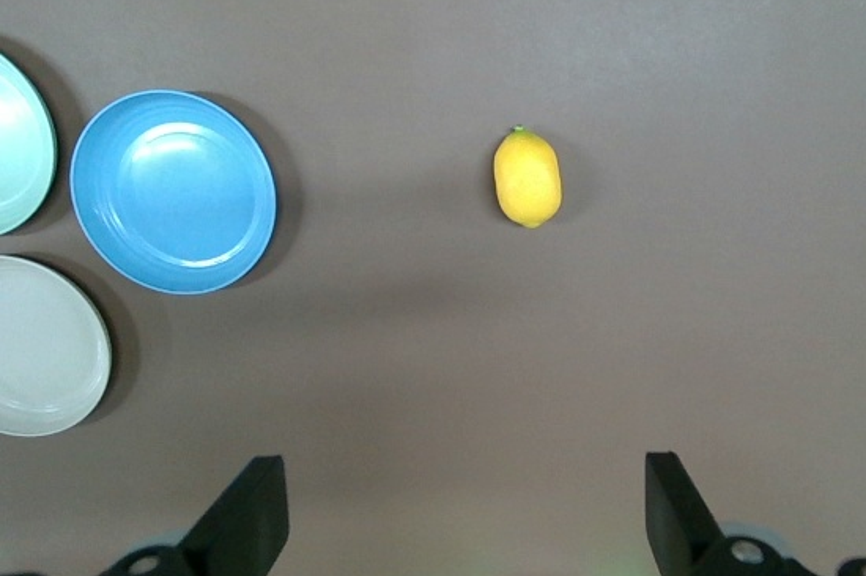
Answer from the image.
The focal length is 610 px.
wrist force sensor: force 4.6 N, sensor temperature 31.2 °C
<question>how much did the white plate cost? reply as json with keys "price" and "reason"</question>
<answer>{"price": null, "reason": "can't tell the price from a photo"}</answer>
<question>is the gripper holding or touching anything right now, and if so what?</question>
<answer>no, the gripper isn't holding or touching anything.</answer>
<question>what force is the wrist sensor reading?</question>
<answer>the wrist sensor is reading a force of 4.6 N.</answer>
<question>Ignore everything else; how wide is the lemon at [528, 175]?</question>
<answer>0.060 meters wide.</answer>
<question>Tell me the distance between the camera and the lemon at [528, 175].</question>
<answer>Somewhere near 0.527 meters.</answer>
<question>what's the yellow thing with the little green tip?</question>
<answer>a lemon</answer>
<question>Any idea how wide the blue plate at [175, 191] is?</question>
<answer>About 0.194 meters.</answer>
